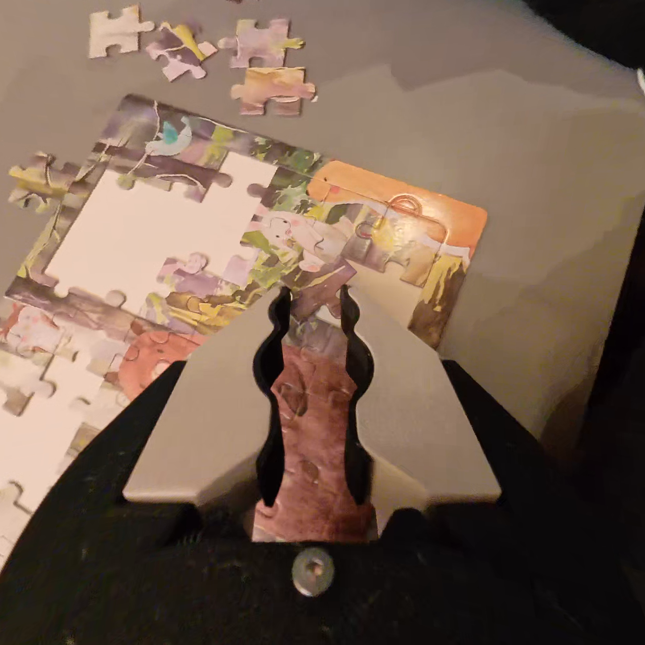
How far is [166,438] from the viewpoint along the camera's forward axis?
0.073 metres

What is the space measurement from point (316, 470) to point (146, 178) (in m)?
0.179

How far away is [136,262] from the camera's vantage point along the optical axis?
0.619ft

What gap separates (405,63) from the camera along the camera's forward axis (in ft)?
0.663

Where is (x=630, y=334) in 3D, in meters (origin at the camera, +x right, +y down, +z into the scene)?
(0.140, 0.005, 0.164)

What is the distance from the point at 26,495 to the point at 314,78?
260mm

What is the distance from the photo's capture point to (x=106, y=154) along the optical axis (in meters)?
0.205

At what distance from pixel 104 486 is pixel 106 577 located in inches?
0.64

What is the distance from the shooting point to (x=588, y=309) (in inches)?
6.50

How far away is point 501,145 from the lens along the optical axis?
186mm

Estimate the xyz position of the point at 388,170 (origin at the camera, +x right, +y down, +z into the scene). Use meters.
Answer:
(0.034, -0.080, 0.189)

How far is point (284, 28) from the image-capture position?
214 mm

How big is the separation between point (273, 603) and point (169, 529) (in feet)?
0.072

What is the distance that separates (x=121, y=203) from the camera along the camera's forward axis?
19.7 cm

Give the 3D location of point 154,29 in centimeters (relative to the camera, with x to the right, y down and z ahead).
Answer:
(-10.4, -18.1, 22.3)

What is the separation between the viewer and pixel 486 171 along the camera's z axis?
0.184m
